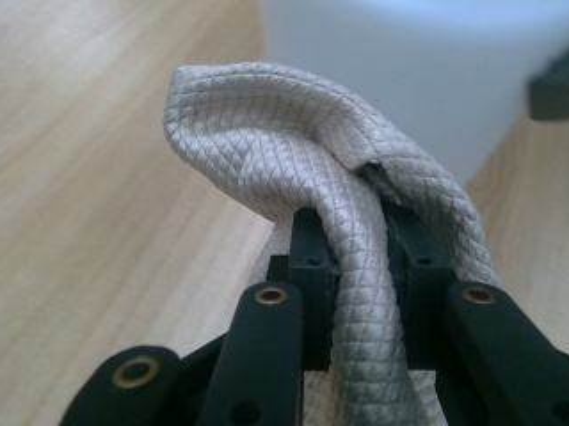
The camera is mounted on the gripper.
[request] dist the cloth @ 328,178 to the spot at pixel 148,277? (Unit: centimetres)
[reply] 10.9 centimetres
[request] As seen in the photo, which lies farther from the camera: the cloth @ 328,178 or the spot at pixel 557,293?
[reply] the spot at pixel 557,293
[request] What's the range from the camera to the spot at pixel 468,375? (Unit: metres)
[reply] 0.060 metres
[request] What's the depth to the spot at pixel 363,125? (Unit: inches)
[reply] 3.6 inches
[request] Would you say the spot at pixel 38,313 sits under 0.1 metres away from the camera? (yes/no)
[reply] no
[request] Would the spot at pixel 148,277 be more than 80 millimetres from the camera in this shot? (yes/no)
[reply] yes
